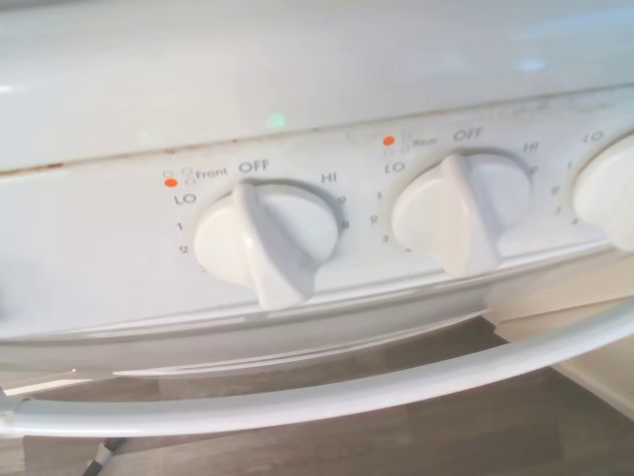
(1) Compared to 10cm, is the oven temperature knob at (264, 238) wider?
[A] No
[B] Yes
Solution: [A]
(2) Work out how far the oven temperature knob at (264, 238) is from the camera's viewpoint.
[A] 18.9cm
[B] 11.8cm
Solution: [A]
